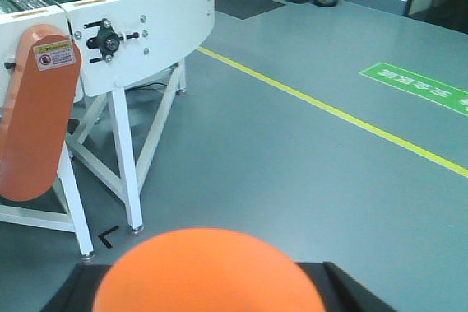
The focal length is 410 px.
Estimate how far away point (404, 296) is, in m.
1.314
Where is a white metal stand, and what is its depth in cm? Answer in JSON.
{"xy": [127, 187], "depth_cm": 139.2}
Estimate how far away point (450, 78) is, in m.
2.487
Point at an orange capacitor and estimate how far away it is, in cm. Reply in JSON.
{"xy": [25, 156], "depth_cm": 100.5}
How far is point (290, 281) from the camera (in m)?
0.085
